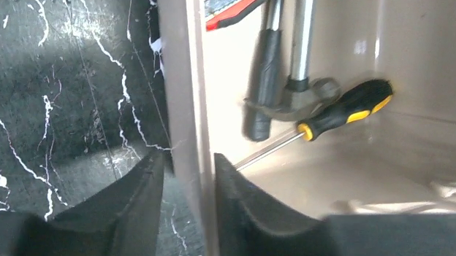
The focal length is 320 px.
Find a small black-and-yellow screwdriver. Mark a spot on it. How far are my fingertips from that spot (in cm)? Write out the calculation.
Where the fingertips would meet: pixel (185, 158), depth ≈ 14.9 cm
Small black-and-yellow screwdriver: pixel (367, 98), depth ≈ 24.8 cm
Ahead = object depth − fingertip depth = 24.8 − 14.9 = 9.9 cm
Right of the fingertips ≈ 14.2 cm
Down from the fingertips ≈ -3.6 cm
Distance = √(ahead² + right² + down²) = √(9.9² + 14.2² + (-3.6)²) = 17.7 cm
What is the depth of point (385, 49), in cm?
25.4
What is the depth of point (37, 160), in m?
0.200
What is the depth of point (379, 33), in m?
0.255
